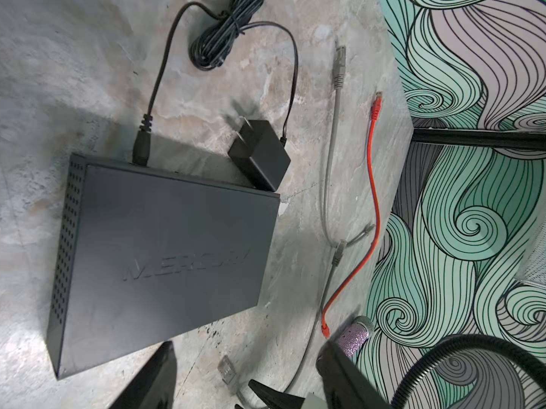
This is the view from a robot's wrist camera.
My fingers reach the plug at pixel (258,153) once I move 10 millimetres right, 34 millimetres up and 132 millimetres forward.
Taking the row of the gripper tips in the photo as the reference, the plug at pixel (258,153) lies above it.
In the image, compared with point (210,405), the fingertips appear higher.
